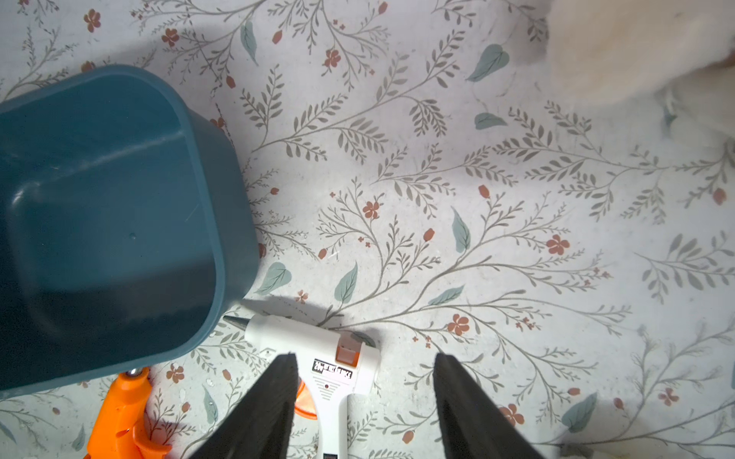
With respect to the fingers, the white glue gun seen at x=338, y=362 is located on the left.
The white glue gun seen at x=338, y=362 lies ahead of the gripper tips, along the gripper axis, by 63 mm.
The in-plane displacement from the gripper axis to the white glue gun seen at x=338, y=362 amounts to 20 mm to the left and 79 mm down.
